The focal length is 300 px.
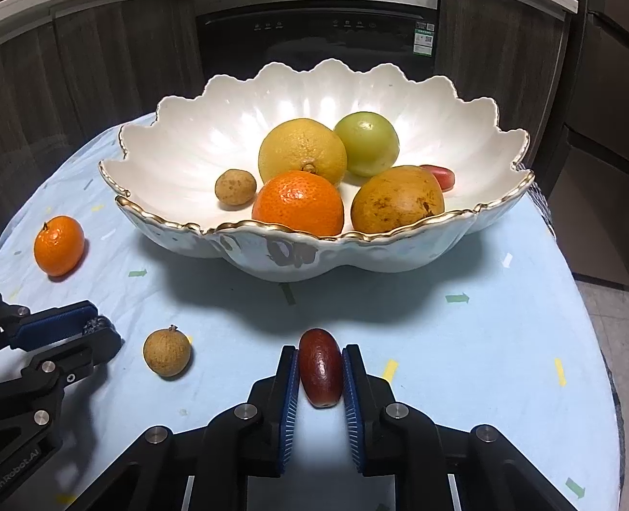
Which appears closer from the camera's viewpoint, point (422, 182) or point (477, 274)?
point (422, 182)

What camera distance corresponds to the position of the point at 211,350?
0.131 m

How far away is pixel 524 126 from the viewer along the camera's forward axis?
1.906 feet

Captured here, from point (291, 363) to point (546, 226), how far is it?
0.209 m

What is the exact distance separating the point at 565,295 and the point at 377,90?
9.92 inches

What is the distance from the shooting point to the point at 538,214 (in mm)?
185

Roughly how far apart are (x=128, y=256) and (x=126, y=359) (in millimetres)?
82

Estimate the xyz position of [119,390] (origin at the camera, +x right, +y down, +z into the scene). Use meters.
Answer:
(-0.098, 0.065, 0.113)

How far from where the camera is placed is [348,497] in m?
0.084

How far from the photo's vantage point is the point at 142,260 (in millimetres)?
176

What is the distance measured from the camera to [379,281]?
15.4 centimetres

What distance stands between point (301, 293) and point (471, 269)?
0.099m

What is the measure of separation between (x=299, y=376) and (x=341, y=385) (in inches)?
0.68

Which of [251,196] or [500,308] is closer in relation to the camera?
[500,308]

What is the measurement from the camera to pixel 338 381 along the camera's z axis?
10.8 cm

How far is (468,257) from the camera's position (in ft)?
0.531

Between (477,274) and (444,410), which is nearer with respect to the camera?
(444,410)

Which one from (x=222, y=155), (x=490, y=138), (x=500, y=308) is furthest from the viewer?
(x=222, y=155)

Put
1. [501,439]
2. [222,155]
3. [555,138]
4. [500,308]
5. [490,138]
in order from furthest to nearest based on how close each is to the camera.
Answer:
[555,138] > [222,155] > [490,138] > [500,308] > [501,439]

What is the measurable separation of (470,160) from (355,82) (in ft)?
0.520

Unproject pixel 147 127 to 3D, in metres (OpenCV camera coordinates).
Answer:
(-0.134, -0.105, 0.196)

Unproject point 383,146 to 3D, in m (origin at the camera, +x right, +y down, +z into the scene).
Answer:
(0.045, -0.072, 0.185)

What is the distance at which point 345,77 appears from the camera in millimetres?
276
